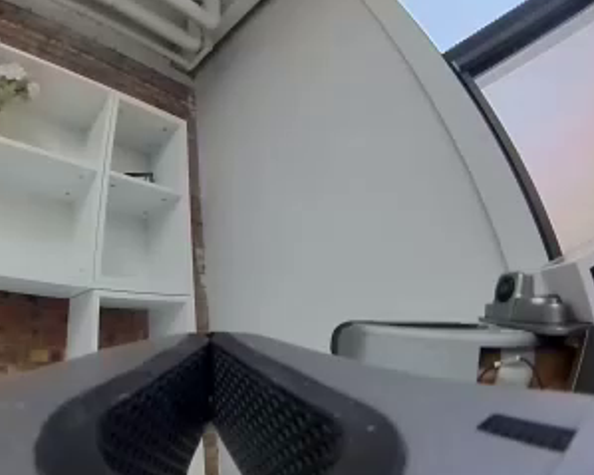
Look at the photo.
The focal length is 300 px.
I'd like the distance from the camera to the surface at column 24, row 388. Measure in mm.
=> 52
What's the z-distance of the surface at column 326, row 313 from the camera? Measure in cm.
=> 95.0
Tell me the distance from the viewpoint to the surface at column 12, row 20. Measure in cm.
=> 71.8
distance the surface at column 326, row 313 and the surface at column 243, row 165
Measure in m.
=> 0.697
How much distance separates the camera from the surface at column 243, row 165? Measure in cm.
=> 125.9
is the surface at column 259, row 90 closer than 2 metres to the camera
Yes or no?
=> Yes
